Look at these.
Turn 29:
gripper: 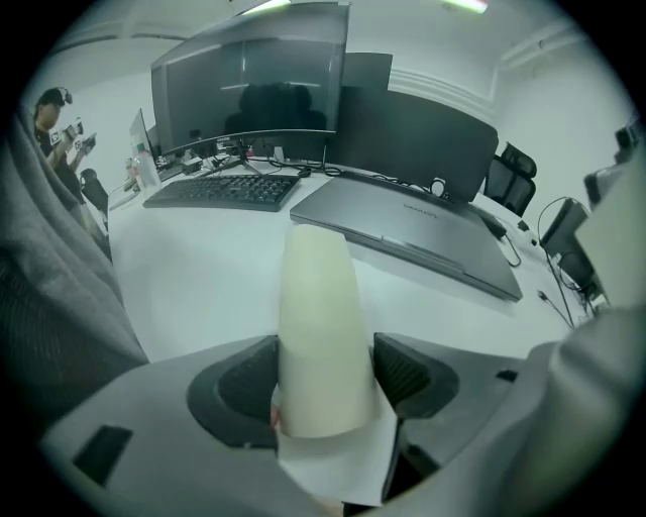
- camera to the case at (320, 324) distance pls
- 9.9 centimeters.
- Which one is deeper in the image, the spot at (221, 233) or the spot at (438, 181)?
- The spot at (438, 181).
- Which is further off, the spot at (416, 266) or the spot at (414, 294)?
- The spot at (416, 266).
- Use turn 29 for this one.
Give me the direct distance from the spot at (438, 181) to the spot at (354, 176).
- 22.7 centimeters.
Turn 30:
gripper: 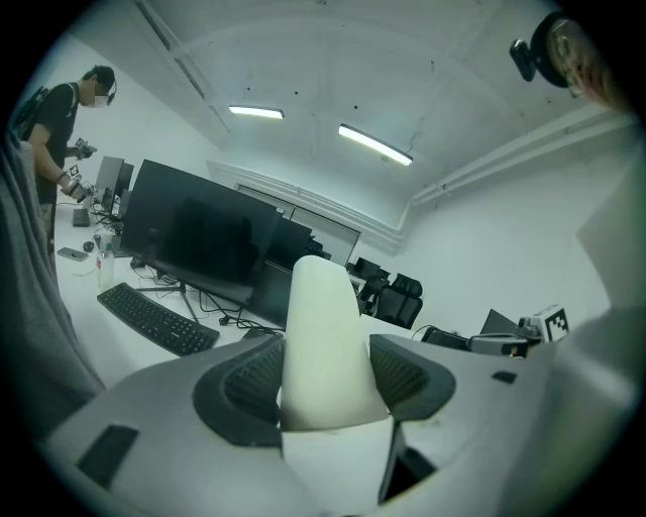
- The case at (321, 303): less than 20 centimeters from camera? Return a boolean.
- True
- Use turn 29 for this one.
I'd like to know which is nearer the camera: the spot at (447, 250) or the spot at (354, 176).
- The spot at (447, 250).
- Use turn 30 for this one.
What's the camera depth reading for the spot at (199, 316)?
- 44.7 centimeters.
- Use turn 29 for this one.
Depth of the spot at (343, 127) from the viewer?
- 36.2 centimeters.
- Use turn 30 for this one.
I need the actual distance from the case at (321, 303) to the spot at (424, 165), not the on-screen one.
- 340.9 centimeters.
